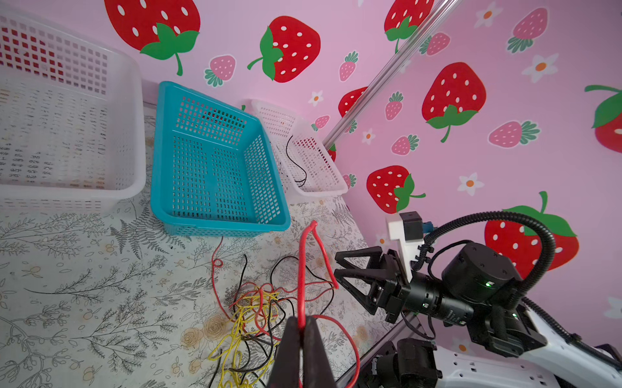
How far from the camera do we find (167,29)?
48.3 centimetres

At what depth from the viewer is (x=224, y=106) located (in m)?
0.569

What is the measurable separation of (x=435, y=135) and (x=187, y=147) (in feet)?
2.480

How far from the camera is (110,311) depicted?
0.317m

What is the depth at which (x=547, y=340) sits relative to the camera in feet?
1.030

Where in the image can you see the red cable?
(301, 269)

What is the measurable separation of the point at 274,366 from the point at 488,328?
378 millimetres

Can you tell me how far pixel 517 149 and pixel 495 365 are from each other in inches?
19.55

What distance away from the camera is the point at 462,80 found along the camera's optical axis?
663 mm

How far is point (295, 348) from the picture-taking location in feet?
0.237

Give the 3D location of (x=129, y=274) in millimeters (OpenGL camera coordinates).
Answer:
(-281, -107, -353)

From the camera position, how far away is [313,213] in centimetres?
72.8

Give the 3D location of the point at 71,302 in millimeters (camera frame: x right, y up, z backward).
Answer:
(-317, -127, -299)

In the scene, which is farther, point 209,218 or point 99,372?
point 209,218

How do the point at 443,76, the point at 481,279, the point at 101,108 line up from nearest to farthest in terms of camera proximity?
1. the point at 481,279
2. the point at 101,108
3. the point at 443,76

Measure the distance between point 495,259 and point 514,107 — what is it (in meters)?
0.520

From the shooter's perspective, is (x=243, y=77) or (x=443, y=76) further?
(x=443, y=76)

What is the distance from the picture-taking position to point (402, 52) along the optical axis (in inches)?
30.49
